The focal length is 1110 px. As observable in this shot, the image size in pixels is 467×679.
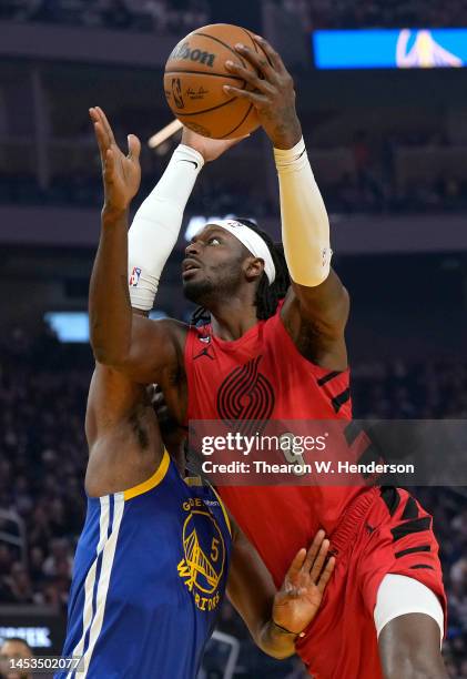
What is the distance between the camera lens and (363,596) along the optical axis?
158 inches

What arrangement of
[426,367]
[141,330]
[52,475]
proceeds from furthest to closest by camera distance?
[426,367] > [52,475] > [141,330]

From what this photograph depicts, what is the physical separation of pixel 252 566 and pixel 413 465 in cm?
846

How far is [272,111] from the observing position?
3.74 m

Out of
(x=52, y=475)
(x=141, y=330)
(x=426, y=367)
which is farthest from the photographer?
(x=426, y=367)

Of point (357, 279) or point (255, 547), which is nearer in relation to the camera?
point (255, 547)

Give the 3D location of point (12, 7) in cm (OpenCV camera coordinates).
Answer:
(-431, -649, 2170)

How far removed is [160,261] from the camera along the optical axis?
434 cm

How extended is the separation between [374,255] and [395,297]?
8.31 feet

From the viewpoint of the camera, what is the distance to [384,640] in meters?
3.74

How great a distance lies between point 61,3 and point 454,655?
15557 mm

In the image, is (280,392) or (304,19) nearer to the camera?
(280,392)

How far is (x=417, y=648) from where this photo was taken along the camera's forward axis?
3.66 meters

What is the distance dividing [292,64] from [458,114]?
172 inches

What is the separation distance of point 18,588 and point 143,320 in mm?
9160

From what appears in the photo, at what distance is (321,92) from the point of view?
23844 mm

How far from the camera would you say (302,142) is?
392cm

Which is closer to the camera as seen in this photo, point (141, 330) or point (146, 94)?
point (141, 330)

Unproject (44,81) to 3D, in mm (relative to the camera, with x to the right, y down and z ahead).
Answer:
(-3906, -5343, 23031)

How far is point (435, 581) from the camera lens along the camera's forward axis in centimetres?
393

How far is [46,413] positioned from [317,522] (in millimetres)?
15735

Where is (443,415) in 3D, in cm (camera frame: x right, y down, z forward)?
(384, 139, 2034)

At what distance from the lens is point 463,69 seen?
2298cm
